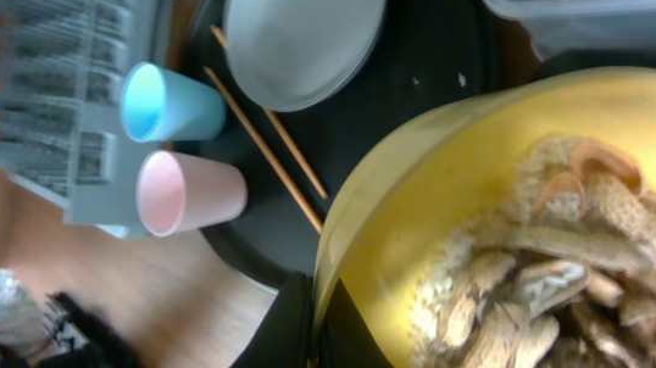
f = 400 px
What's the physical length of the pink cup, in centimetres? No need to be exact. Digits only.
10

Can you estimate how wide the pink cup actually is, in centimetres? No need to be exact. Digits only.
7

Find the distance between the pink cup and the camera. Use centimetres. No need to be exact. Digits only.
34

